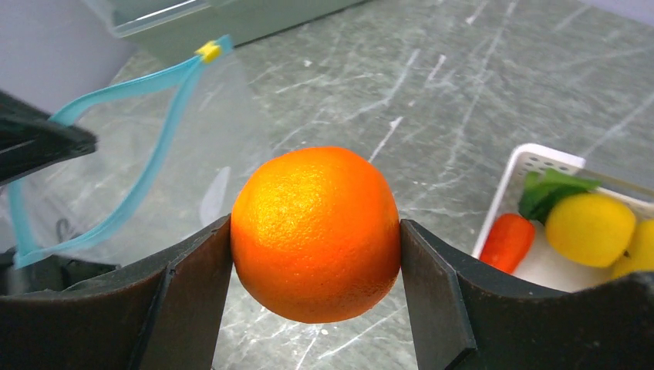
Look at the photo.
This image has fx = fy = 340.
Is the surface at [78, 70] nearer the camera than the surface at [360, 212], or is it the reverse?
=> The surface at [360, 212]
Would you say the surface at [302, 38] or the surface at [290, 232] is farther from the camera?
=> The surface at [302, 38]
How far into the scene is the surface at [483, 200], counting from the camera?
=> About 42.4cm
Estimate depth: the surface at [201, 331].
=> About 10.6cm
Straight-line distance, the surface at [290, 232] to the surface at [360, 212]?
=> About 2.6cm
